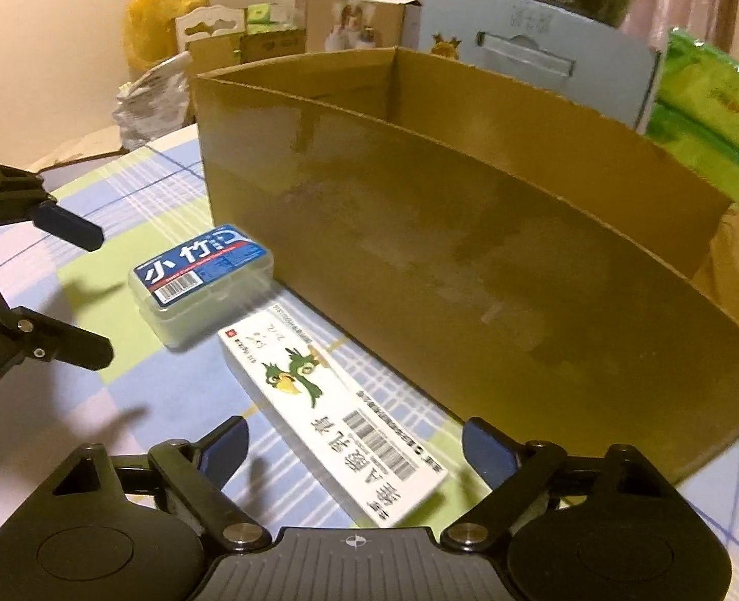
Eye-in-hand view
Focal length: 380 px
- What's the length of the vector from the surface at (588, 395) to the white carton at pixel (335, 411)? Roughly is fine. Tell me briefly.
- Looks like 0.10 metres.
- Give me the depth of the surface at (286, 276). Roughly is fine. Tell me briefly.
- Looks like 0.24 metres.
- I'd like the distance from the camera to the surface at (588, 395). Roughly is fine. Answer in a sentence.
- That's 0.12 metres.
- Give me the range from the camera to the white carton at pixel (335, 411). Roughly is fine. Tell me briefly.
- 0.16 metres.
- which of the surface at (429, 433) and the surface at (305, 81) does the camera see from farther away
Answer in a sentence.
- The surface at (305, 81) is the more distant one.
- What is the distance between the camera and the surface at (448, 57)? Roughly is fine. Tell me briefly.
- 0.38 metres.
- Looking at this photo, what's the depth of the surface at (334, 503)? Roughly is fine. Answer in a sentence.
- I'd estimate 0.15 metres.
